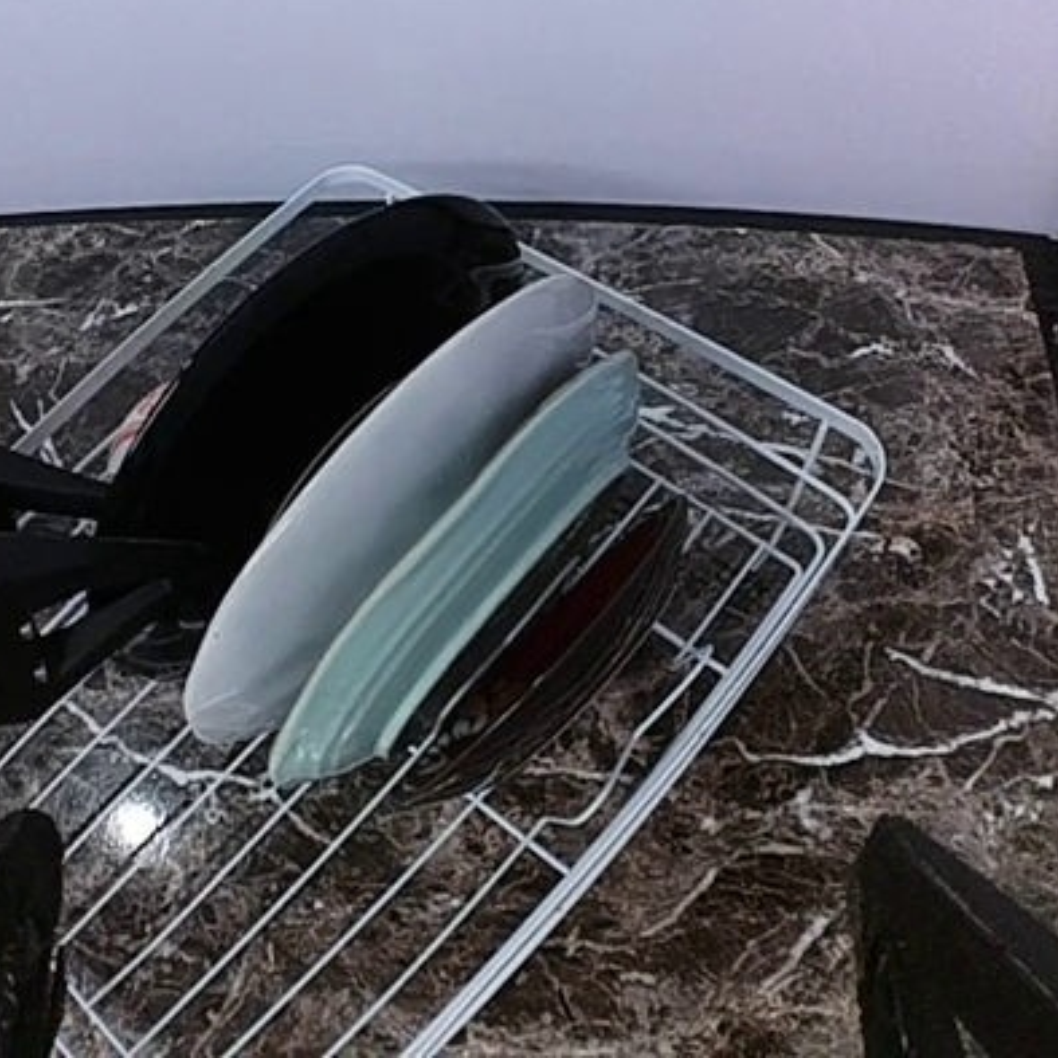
Question: In the camera image, is the plate seen at x=406, y=465 up or down from the rack seen at x=245, y=917?
Answer: up

Question: Getting the plate seen at x=406, y=465 to the rack seen at x=245, y=917 means moving it which way on screen, right or left?
Answer: left

Question: Using the rack seen at x=245, y=917 as the baseline, is the plate seen at x=406, y=465 closer to the camera or farther from it?
Answer: closer

